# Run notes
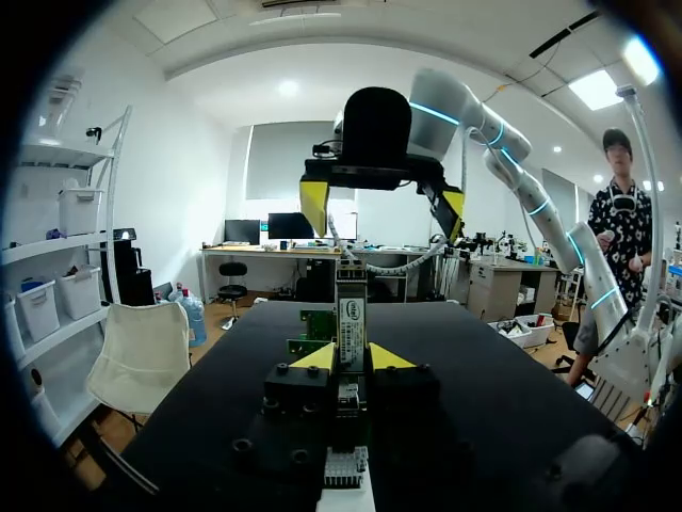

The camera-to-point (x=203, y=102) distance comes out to 1.8 m.
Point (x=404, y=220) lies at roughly 3.0 m from the camera.
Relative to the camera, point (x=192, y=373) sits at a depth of 0.3 m.
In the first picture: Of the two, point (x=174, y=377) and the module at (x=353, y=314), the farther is point (x=174, y=377).
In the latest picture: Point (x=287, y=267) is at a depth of 3.0 m.
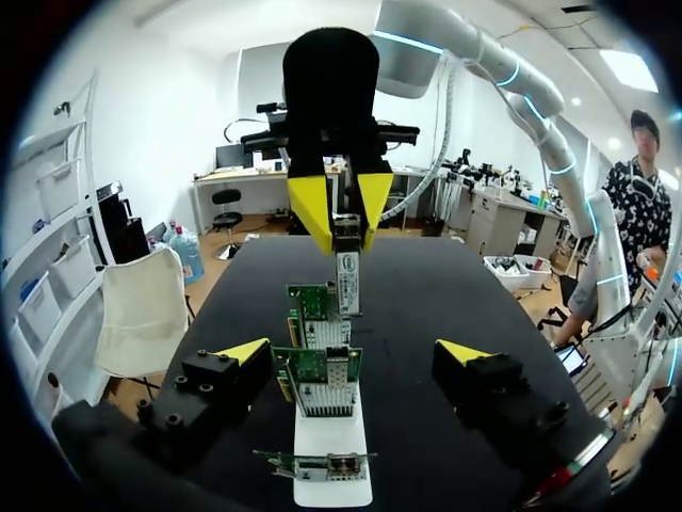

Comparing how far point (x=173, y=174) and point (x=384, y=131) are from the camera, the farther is point (x=173, y=174).
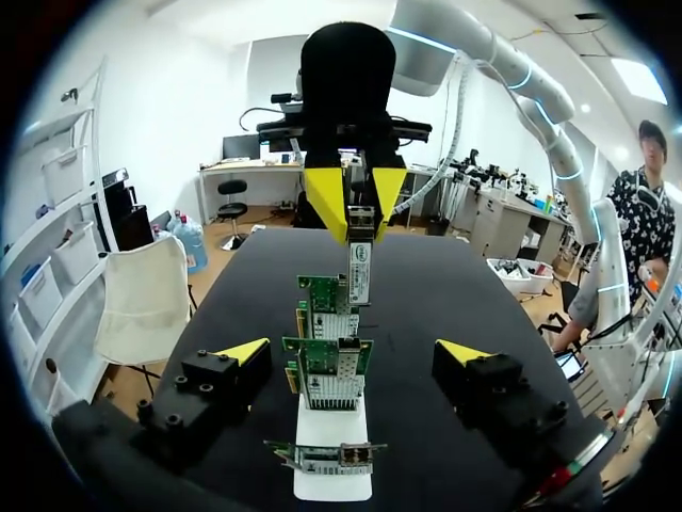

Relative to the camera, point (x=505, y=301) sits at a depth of 0.4 m.
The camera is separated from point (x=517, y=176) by 2.2 m.
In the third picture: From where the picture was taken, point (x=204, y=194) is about 2.3 m away.
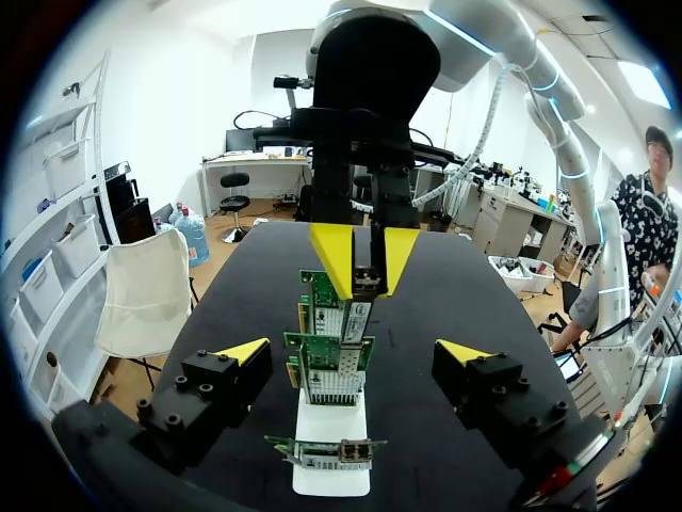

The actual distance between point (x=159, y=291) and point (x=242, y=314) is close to 0.8 m.
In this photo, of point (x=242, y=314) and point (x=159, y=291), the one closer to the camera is point (x=242, y=314).
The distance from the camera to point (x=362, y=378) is 0.2 m.
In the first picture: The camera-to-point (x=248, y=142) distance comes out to 2.8 m.
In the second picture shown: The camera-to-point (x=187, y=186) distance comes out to 2.0 m.
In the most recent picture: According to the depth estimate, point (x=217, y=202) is 2.6 m from the camera.
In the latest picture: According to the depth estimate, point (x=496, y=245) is 1.7 m from the camera.
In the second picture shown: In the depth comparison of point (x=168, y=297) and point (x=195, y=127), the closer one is point (x=168, y=297).
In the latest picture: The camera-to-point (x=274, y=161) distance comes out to 2.1 m.
